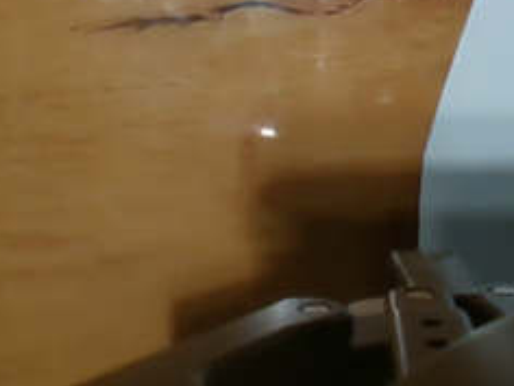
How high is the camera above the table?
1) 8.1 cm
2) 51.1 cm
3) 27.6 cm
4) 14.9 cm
3
